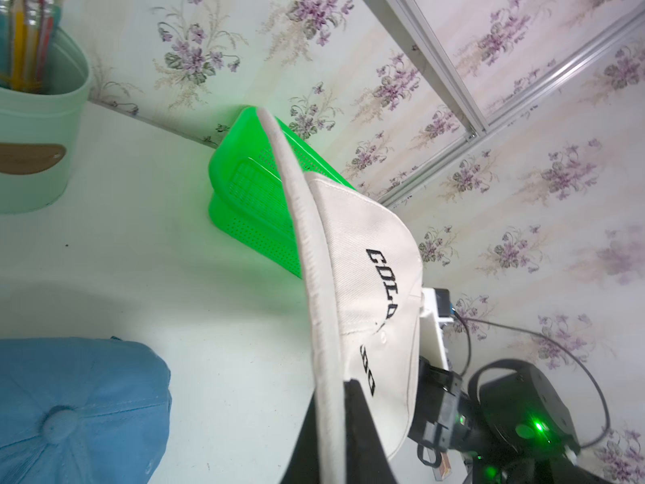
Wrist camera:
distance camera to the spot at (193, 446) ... 0.312m
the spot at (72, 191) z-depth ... 0.347m
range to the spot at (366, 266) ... 0.180m
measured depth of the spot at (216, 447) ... 0.326m
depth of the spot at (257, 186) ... 0.565m
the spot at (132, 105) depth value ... 0.464m
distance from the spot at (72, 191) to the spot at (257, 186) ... 0.279m
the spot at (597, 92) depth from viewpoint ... 0.599m
